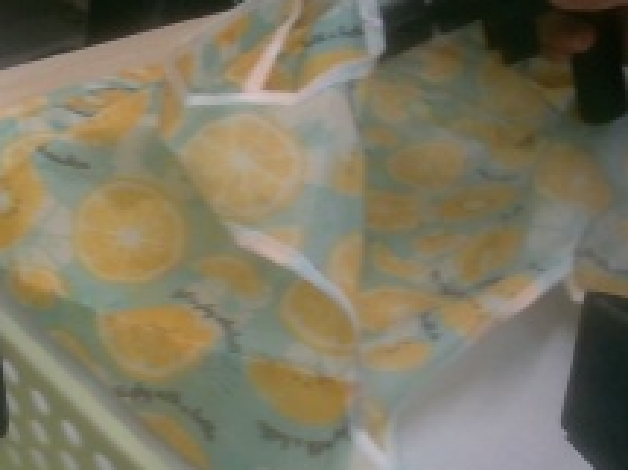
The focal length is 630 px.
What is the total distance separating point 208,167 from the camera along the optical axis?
26.6 cm

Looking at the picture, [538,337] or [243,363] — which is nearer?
[243,363]

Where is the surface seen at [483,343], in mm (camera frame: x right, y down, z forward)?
(85, 56, 338)

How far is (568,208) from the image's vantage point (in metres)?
0.35

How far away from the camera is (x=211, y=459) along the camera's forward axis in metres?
0.24

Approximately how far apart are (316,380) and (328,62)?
0.464 ft

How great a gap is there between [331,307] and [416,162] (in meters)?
0.12

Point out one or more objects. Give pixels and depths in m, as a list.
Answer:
- perforated basket [86, 468]: 0.176 m
- bag [261, 237]: 0.251 m

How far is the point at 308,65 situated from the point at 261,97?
29mm

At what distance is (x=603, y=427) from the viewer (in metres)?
0.09

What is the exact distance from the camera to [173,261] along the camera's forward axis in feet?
0.93

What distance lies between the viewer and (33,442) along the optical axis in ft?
0.63

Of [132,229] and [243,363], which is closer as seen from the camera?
[243,363]

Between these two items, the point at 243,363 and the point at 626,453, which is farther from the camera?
the point at 243,363

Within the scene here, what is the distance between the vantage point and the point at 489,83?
347 millimetres

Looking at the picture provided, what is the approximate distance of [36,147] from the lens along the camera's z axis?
303 millimetres

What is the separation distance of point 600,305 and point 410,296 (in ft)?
0.81

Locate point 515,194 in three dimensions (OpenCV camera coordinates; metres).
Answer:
(0.103, -0.021, 0.352)
